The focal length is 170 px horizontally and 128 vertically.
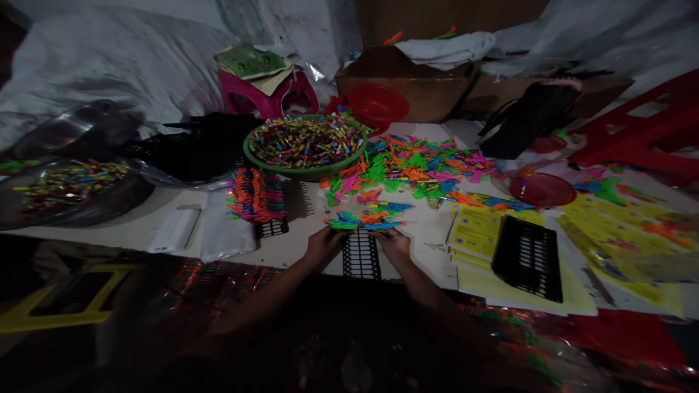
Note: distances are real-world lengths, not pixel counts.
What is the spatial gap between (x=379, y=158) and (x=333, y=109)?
34.7cm

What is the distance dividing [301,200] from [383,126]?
50.7 cm

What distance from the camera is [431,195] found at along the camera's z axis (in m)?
0.524

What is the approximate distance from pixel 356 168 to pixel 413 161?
186 mm

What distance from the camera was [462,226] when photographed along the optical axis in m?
0.467

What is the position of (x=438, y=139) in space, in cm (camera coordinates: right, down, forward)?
(40.0, -31.4, 71.4)

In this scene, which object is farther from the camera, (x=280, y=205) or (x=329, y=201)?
(x=329, y=201)

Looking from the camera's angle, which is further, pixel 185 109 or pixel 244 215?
pixel 185 109

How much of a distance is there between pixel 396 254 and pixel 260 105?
0.733 meters

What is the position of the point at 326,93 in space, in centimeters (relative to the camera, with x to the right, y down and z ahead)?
(-8.0, -72.6, 91.7)

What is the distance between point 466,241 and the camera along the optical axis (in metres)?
0.441

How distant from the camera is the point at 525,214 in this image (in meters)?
0.479

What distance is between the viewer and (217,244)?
432 mm

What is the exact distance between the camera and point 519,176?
1.659ft

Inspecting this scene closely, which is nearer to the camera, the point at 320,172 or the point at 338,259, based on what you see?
the point at 338,259

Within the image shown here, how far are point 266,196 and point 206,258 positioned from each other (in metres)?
0.250

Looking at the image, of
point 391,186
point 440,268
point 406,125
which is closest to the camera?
point 440,268

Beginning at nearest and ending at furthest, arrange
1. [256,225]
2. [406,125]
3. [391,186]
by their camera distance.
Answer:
[256,225] < [391,186] < [406,125]

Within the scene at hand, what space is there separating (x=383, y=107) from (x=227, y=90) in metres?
0.580

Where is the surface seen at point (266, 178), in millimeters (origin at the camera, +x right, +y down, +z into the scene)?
(-202, -64, 462)

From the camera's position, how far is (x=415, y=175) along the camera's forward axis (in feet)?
1.776

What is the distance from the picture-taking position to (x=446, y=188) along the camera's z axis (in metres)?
0.530

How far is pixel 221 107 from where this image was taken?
2.265 feet
